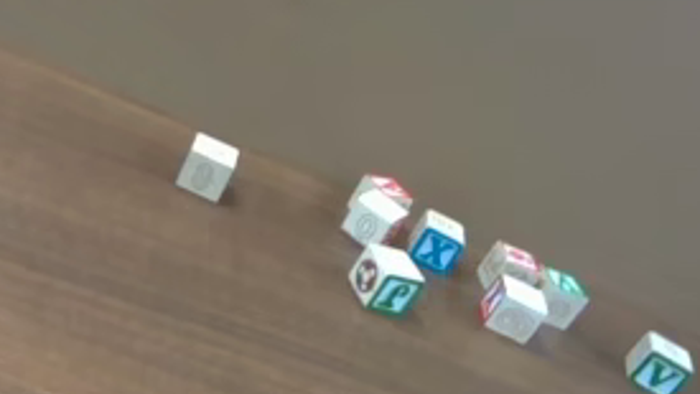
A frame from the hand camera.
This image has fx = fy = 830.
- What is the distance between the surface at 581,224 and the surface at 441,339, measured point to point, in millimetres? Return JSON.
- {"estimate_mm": 214}
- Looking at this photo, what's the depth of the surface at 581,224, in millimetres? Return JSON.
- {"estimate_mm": 701}
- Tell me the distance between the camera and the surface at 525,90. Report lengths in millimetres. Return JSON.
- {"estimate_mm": 639}
